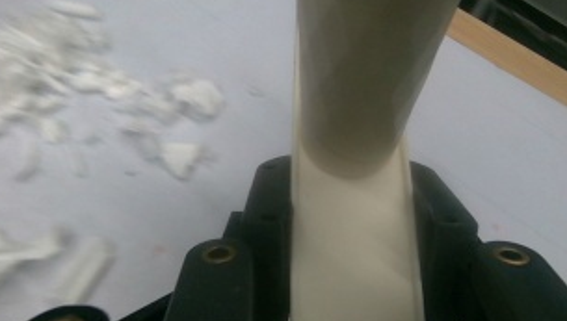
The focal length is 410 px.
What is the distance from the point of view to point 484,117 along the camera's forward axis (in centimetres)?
31.0

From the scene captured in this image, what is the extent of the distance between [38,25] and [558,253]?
0.38m

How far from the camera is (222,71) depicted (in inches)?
11.42

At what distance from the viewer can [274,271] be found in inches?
3.09

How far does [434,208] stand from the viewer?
82 millimetres

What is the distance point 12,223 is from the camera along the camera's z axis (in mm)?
201

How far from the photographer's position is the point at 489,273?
65mm

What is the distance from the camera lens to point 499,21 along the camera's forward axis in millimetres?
1580

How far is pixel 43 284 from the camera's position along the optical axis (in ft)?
0.61

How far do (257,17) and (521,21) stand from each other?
1570 mm

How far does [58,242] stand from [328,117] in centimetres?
17.0

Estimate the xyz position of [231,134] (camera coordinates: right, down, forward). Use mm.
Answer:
(-32, -16, 257)

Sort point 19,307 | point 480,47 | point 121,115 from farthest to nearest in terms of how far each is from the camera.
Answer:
1. point 480,47
2. point 121,115
3. point 19,307

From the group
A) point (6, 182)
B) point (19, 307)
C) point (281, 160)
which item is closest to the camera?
point (281, 160)

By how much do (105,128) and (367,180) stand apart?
19.6 cm

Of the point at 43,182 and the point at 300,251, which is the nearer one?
the point at 300,251

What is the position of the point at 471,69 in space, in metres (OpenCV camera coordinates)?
(0.164, -0.080, 0.346)

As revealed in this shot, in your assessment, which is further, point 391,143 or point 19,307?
point 19,307

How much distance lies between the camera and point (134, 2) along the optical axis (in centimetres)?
31.9

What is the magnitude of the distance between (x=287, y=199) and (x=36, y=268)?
0.16 m

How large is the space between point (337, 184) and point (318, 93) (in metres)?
0.02

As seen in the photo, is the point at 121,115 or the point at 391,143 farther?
the point at 121,115

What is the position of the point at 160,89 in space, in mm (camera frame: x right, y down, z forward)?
(-79, -45, 270)
